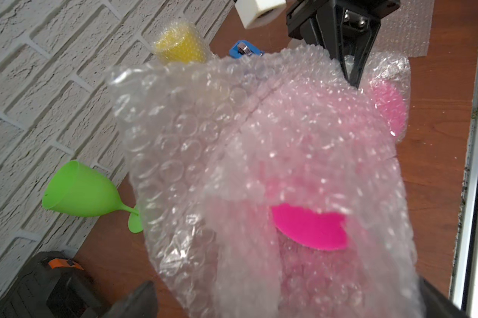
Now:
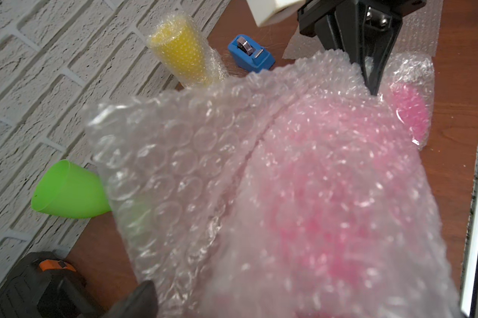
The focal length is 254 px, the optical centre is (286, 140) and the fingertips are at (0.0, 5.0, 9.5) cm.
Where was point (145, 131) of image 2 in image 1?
[156, 93]
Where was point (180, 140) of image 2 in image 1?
[184, 105]
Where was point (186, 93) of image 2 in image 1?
[190, 65]
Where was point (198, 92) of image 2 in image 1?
[199, 66]
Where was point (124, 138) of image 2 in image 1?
[139, 98]
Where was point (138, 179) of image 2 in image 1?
[149, 135]
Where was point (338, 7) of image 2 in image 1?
[319, 10]
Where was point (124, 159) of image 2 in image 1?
[139, 116]
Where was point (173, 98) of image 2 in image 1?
[180, 67]
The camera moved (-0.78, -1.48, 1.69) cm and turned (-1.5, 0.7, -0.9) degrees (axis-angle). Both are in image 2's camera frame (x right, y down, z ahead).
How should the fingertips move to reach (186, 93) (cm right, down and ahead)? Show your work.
Match in image 1: (190, 65)
Lens distortion: small, but non-square pixels can throw off triangulation
Depth ~ 8.7 cm
Right of the camera = (x - centre x) * depth / focal length = (186 - 286) * 8.7 / 254 = -3.4 cm
Down from the camera = (y - centre y) * depth / focal length = (93 - 140) * 8.7 / 254 = -1.6 cm
From the fingertips = (right, down, depth) - fingertips = (-3.4, -1.6, 8.7) - (0.0, 5.0, 9.5) = (-3.4, -6.6, -0.8) cm
Between the fingers? no
